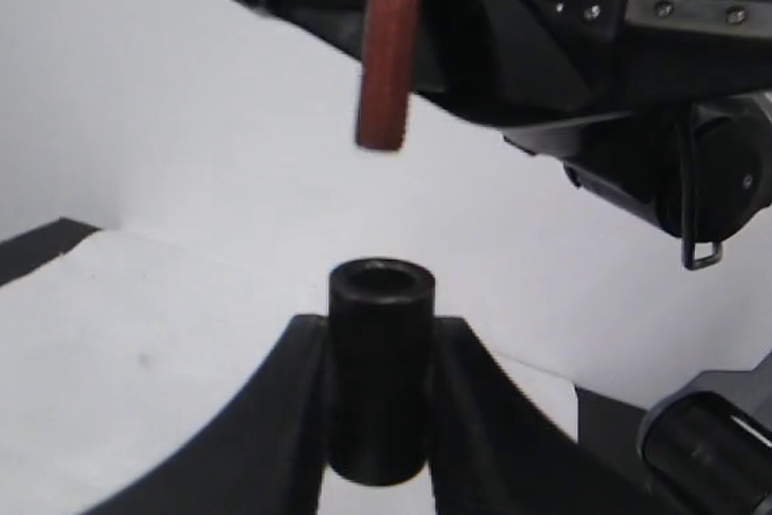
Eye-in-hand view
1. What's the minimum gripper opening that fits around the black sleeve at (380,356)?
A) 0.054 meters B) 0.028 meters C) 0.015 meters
C
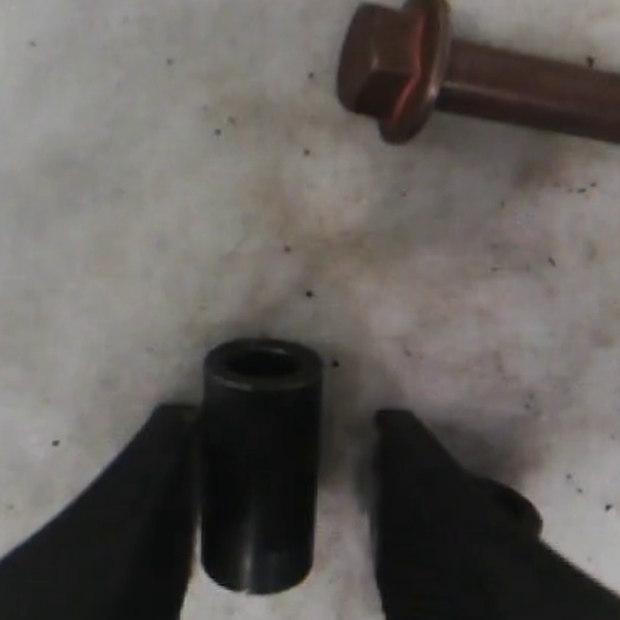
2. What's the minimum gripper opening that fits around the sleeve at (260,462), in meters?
0.017 meters
